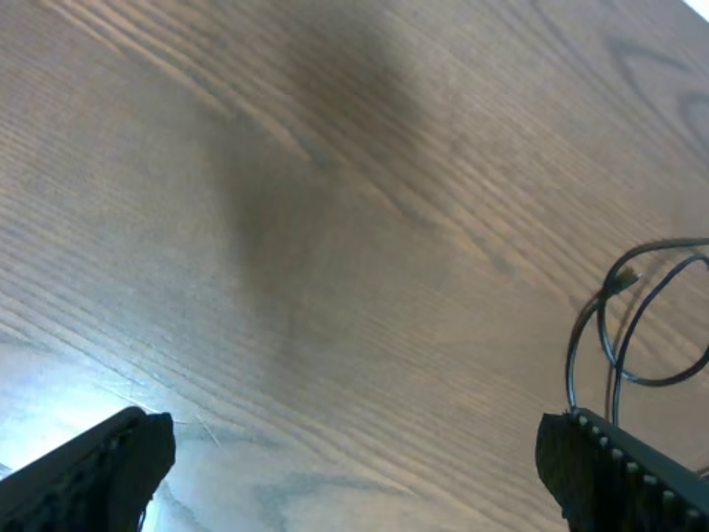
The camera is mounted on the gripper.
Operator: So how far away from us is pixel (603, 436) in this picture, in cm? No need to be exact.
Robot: 8 cm
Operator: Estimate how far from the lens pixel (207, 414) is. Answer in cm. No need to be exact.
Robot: 30 cm
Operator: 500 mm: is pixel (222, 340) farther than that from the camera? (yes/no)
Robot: no
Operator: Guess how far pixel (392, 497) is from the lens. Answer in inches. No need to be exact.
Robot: 13 in
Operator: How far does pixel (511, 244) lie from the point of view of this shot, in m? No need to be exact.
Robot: 0.39 m
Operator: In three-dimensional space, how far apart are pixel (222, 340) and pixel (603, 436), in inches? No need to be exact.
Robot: 10 in
